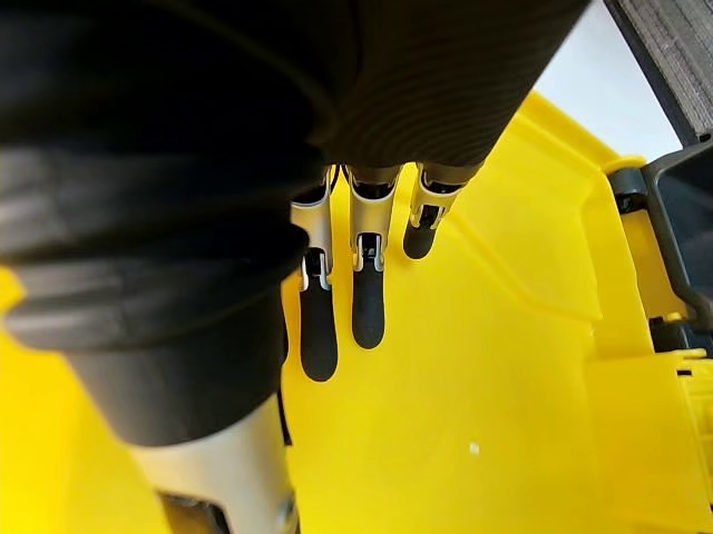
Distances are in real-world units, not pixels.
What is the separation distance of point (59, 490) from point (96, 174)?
136 mm

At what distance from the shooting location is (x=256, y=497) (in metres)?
0.069

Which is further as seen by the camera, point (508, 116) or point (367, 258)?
point (367, 258)

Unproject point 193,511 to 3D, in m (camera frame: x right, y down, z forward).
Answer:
(-0.028, 0.043, 0.063)

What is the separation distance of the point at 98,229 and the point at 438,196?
11.0 centimetres

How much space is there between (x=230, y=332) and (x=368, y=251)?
3.93 inches

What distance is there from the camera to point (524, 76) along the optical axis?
61mm

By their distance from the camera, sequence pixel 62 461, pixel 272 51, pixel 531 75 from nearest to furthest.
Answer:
1. pixel 272 51
2. pixel 531 75
3. pixel 62 461

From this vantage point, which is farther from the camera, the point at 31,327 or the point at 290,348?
the point at 290,348

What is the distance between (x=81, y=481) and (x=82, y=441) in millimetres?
14

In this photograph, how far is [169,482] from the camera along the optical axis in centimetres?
6.0

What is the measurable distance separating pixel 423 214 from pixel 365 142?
0.076 meters

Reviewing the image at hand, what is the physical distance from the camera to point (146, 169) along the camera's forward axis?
0.041 m

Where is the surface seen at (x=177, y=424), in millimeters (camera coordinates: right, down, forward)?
(-28, 24, 56)

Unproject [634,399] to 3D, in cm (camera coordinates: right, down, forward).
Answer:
(19.6, 8.1, 22.5)

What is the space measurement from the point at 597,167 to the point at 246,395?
357 millimetres

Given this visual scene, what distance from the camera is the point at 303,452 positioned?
0.140 meters

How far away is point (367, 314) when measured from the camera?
0.504ft

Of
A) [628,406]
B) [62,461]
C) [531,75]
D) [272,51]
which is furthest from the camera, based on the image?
[628,406]

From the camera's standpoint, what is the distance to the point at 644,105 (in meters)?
0.413

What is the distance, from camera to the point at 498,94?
0.063 metres

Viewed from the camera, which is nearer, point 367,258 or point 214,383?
point 214,383

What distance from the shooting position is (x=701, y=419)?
202 millimetres
